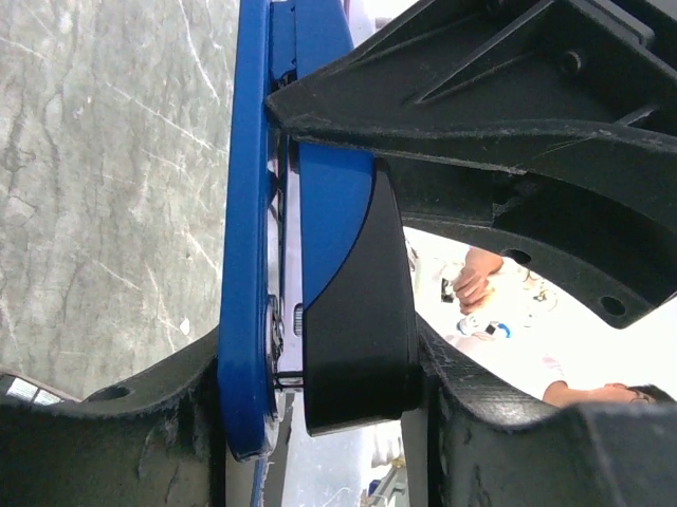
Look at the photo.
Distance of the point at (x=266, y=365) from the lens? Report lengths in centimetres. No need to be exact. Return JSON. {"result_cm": 9}
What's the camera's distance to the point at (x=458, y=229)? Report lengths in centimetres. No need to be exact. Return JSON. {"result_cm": 14}
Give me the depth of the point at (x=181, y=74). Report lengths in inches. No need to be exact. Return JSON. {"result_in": 11}
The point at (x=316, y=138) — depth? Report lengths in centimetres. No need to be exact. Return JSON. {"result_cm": 12}
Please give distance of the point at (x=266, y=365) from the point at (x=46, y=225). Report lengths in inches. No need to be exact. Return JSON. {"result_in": 6}
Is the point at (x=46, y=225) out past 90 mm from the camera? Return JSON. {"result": true}
